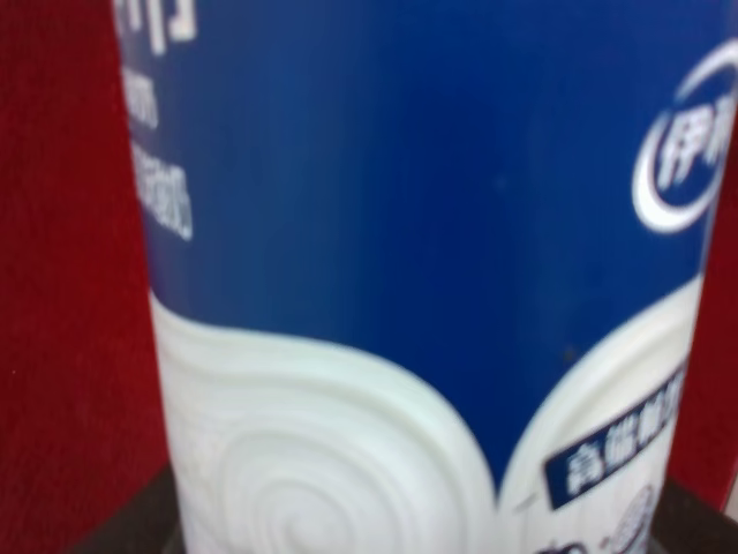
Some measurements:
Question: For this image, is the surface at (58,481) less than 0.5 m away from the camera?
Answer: yes

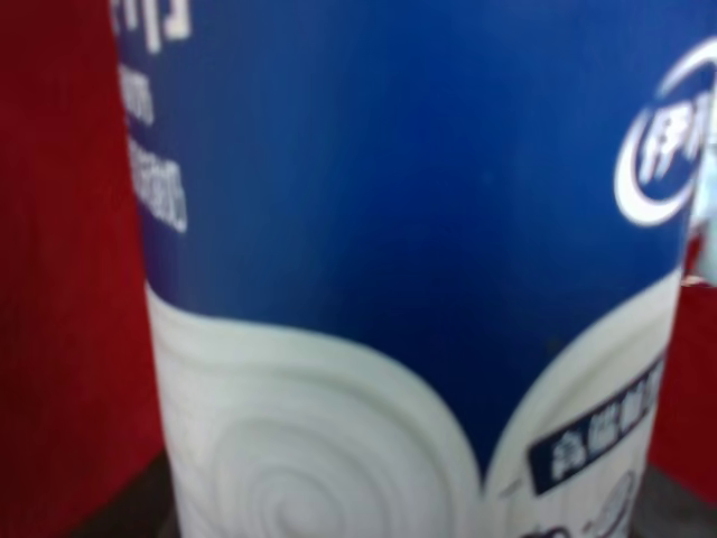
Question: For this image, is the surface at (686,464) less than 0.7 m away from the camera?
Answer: yes

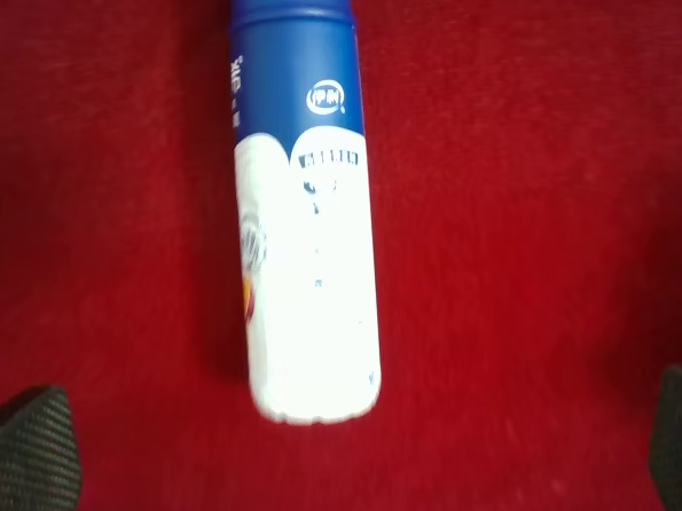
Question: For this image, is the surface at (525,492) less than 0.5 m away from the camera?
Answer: yes

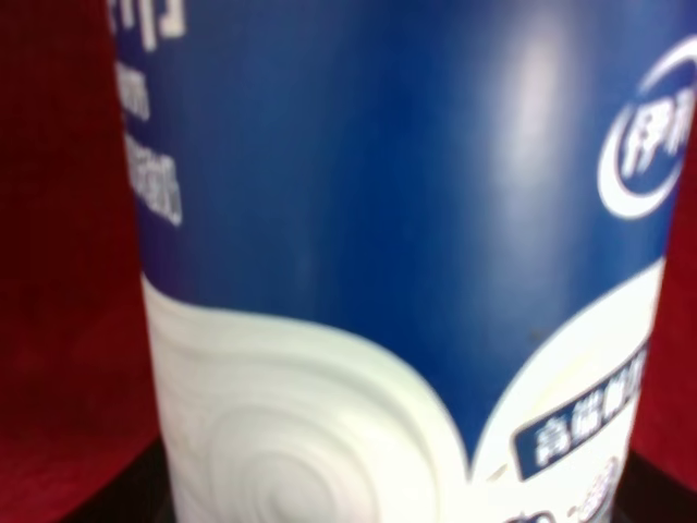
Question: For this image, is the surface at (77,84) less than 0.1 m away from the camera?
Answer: no

